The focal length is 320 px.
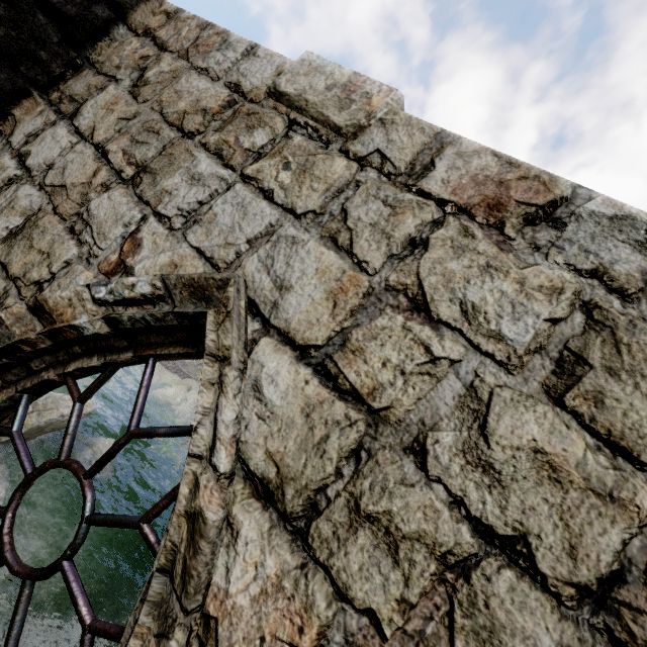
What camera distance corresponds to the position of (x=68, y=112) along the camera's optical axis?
225 centimetres

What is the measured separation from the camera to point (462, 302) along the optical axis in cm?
115

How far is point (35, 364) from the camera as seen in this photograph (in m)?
1.63

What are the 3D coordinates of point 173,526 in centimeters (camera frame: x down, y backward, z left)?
(67, -107, 50)

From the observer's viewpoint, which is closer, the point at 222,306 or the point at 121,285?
the point at 222,306

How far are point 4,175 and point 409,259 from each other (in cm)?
271

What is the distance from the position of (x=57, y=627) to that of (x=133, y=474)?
388 inches

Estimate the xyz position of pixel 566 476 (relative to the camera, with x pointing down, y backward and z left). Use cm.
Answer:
(43, -91, -68)

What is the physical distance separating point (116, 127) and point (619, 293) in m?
2.73

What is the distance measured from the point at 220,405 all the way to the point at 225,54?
87.7 inches

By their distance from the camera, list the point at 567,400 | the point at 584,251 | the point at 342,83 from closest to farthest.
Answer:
the point at 567,400, the point at 584,251, the point at 342,83

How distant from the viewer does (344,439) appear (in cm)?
108

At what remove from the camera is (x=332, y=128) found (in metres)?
1.60

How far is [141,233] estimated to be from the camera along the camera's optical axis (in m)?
1.65

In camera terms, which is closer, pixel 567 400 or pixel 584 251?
pixel 567 400

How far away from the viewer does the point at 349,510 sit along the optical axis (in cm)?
100

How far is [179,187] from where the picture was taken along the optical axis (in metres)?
1.71

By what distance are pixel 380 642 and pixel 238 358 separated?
927 mm

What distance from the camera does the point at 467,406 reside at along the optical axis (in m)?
1.03

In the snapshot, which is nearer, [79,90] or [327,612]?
[327,612]

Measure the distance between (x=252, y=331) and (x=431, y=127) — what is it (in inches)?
47.7

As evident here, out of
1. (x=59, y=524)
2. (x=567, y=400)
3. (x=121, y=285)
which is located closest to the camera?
(x=567, y=400)

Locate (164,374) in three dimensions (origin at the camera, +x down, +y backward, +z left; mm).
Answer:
(5632, -35688, 17565)
